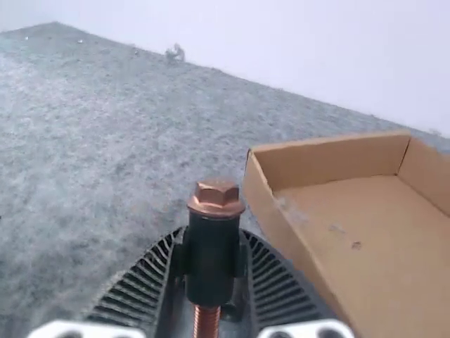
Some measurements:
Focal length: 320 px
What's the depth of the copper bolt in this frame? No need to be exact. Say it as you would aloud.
Ten centimetres
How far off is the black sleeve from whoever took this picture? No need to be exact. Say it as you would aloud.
Eleven centimetres
